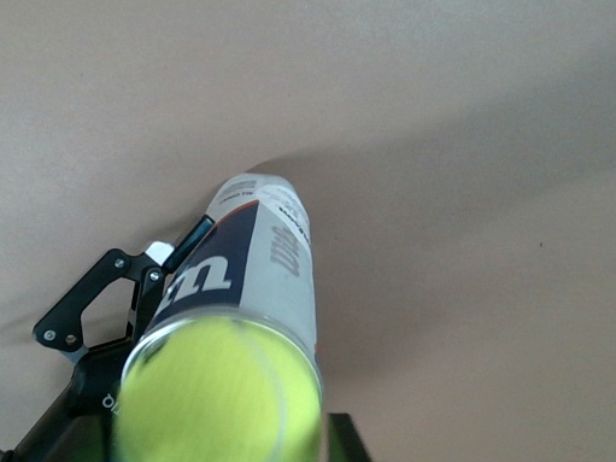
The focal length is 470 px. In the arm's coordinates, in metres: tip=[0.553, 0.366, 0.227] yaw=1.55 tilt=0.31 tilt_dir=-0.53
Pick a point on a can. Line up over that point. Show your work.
Can: pixel (254, 270)
Where the gripper would land: (214, 428)
Gap right in the image ≈ 0.009 m
Gap up in the image ≈ 0.043 m
Image right, in the arm's axes = (cos(yaw), sin(yaw)) = (cos(1.55), sin(1.55)) = (0.021, 1.000)
Image up, in the arm's axes = (-sin(yaw), cos(yaw)) = (-1.000, 0.021)
Move = gap right × image right + gap up × image up = 0.009 × (0.021, 1.000) + 0.043 × (-1.000, 0.021) = (-0.043, 0.010) m
New position = tip + move = (0.553, 0.366) + (-0.043, 0.010) = (0.510, 0.376) m
Distance to move = √((-0.043)² + 0.010²) = 0.044 m
Lined up to begin with (within 0.02 m)? 0.044 ≥ 0.02, so no
